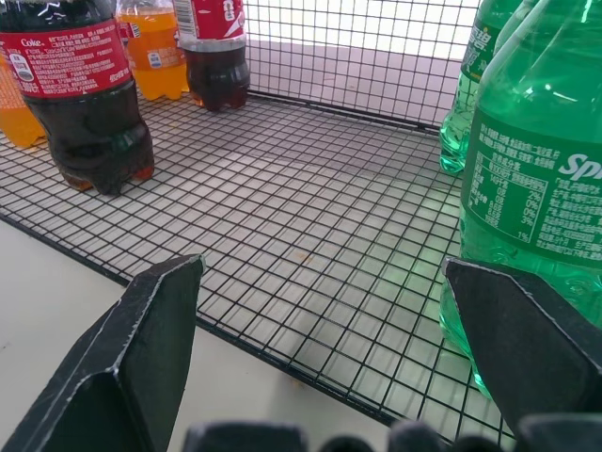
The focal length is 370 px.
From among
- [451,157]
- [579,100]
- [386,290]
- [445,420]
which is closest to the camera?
[579,100]

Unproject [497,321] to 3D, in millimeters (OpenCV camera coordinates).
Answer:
(44, 21, 80)

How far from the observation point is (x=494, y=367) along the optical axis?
0.081 meters

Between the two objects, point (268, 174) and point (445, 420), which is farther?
point (268, 174)

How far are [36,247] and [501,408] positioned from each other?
241 millimetres

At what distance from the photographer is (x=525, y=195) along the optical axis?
10.5 cm

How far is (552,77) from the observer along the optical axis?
0.311 ft

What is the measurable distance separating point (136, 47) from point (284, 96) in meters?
0.156

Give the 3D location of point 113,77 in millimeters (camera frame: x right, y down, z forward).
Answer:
(-113, -92, 226)

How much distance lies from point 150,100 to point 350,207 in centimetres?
28.0

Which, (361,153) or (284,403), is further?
(361,153)

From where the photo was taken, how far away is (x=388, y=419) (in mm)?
136

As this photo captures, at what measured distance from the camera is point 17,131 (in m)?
0.307

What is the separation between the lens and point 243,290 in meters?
0.188

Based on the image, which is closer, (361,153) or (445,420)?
(445,420)

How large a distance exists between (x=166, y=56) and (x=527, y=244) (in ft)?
1.255

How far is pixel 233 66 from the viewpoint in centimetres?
36.5

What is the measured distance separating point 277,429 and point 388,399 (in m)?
0.109

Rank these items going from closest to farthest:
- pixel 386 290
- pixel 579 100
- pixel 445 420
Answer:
pixel 579 100, pixel 445 420, pixel 386 290

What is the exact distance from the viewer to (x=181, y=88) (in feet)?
1.338

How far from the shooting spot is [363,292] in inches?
7.43

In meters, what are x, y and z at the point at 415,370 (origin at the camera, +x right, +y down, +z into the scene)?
(0.049, 0.060, 0.153)

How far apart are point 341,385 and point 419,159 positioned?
0.698ft
